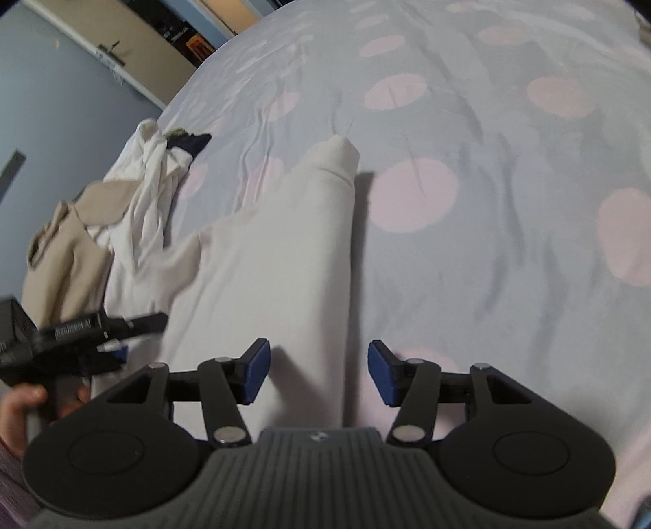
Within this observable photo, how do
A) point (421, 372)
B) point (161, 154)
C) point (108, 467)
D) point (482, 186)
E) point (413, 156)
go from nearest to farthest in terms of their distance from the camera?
point (108, 467), point (421, 372), point (482, 186), point (413, 156), point (161, 154)

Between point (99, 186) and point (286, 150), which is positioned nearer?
point (286, 150)

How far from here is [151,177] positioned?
1.297 feet

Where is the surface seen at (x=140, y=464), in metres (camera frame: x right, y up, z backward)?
(-0.035, -0.036, -0.041)

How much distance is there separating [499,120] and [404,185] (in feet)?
0.37

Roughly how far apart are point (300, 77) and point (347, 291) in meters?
0.43

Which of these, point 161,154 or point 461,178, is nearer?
point 461,178

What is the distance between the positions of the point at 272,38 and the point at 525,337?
983mm

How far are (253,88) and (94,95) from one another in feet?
5.48

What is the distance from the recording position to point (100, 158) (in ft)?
4.58

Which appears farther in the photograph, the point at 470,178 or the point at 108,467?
the point at 470,178

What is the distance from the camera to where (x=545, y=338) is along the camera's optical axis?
0.443 ft

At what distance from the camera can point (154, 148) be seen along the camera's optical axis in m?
0.46

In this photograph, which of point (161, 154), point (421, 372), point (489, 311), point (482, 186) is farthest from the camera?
point (161, 154)

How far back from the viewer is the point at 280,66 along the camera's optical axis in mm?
520

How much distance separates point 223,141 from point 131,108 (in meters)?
1.75

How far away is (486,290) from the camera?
6.49 inches

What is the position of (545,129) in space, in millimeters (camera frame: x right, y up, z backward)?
(187, 123, -186)

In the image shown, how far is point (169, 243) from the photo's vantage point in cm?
40.0

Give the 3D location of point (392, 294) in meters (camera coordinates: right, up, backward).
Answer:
(0.044, -0.013, -0.195)

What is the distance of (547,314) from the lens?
0.457 ft

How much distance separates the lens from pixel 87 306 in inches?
12.23

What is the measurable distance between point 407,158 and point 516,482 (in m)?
0.24
